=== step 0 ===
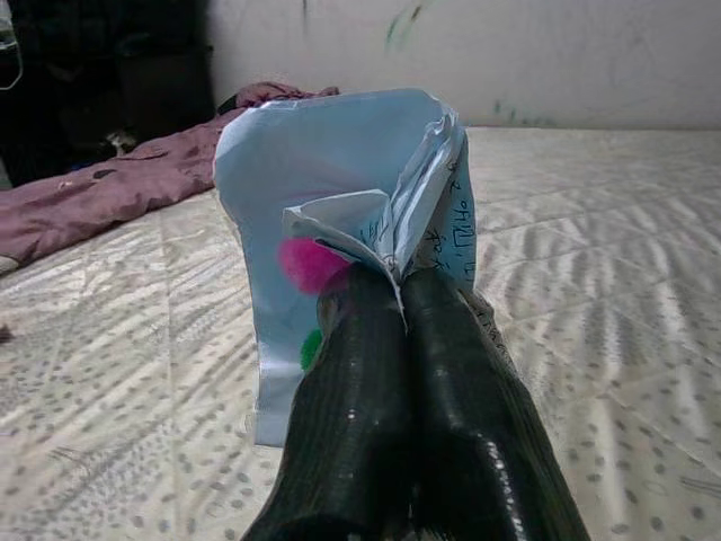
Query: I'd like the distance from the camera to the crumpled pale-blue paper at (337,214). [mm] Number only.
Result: 107
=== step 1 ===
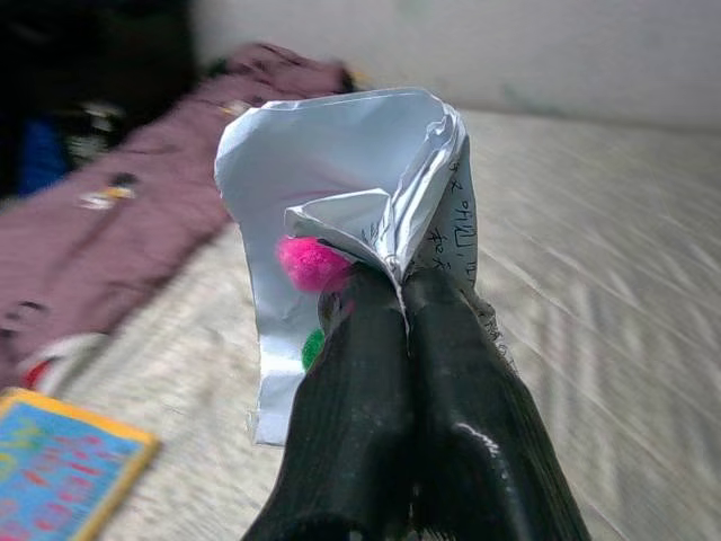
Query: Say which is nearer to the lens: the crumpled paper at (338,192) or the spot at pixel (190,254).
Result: crumpled paper at (338,192)
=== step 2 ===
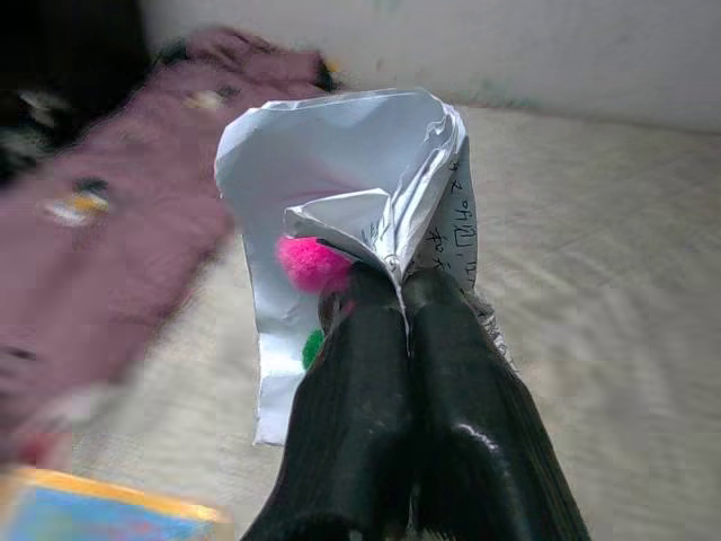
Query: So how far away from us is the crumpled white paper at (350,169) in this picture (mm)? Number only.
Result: 106
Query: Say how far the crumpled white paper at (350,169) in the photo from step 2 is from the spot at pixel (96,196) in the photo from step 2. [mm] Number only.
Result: 791
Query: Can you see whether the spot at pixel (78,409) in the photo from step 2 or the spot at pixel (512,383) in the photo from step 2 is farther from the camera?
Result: spot at pixel (78,409) in the photo from step 2
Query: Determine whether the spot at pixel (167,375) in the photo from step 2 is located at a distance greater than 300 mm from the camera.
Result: yep
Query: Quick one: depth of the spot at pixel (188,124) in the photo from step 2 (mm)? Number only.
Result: 955
